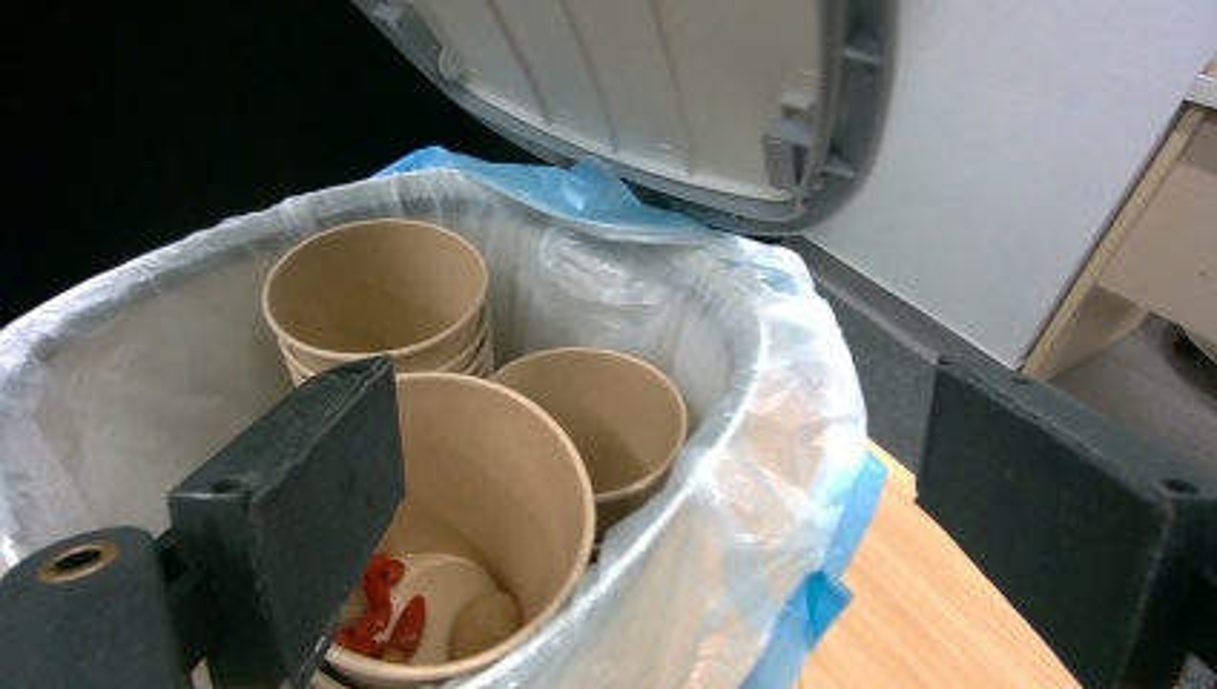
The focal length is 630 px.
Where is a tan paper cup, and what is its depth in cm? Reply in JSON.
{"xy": [374, 291], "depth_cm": 24.8}
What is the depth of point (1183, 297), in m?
1.14
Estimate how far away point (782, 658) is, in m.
0.15
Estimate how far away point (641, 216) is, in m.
0.22
